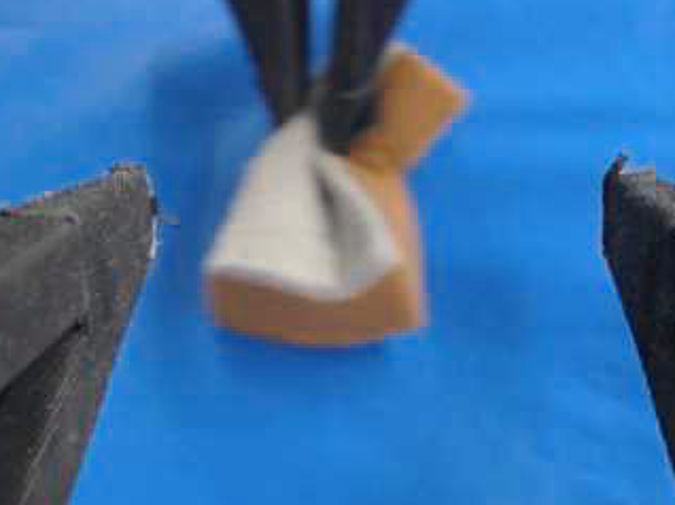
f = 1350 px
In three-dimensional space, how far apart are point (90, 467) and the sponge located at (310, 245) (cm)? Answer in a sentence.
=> Taking depth into account, point (90, 467) and the sponge located at (310, 245) are 8.0cm apart.
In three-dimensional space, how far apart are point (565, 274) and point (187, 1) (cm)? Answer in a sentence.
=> Taking depth into account, point (565, 274) and point (187, 1) are 15.2cm apart.
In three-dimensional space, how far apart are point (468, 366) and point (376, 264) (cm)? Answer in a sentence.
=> Taking depth into account, point (468, 366) and point (376, 264) are 4.6cm apart.
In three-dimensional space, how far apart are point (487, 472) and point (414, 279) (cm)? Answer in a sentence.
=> Taking depth into account, point (487, 472) and point (414, 279) are 5.2cm apart.
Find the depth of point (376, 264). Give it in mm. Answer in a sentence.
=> Along the camera's viewing axis, point (376, 264) is 333mm out.
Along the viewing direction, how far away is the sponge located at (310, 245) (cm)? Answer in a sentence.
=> The sponge located at (310, 245) lies at roughly 33.8cm from the camera.
